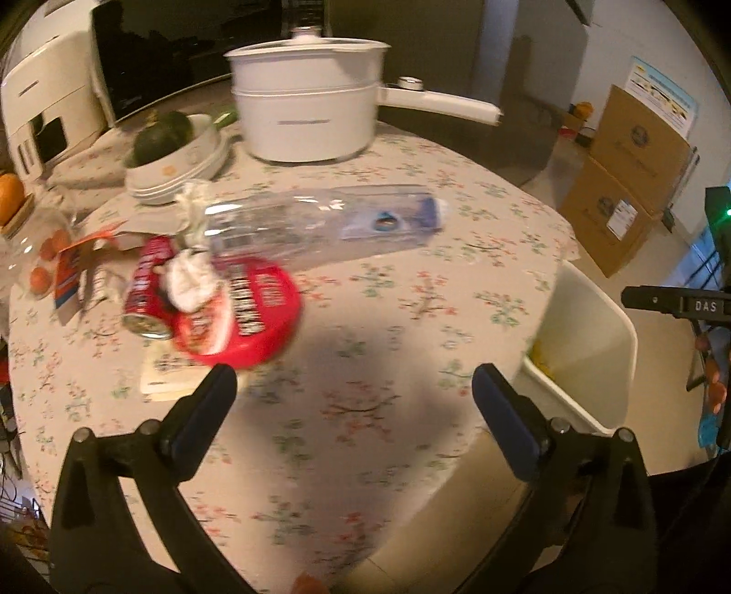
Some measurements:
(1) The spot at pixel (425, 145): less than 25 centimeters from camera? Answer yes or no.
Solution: no
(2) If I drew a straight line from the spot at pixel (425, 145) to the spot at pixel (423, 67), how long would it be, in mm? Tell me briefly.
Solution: Straight-line distance, the spot at pixel (425, 145) to the spot at pixel (423, 67): 249 millimeters.
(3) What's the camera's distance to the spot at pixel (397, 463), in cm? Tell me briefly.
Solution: Seen from the camera, the spot at pixel (397, 463) lies at a depth of 16.5 centimeters.
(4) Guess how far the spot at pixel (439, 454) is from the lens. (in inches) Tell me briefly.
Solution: The spot at pixel (439, 454) appears at a camera distance of 6.6 inches.
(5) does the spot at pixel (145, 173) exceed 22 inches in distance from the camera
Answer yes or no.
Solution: no
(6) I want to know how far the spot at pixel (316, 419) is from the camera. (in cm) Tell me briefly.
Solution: The spot at pixel (316, 419) appears at a camera distance of 18.4 centimeters.
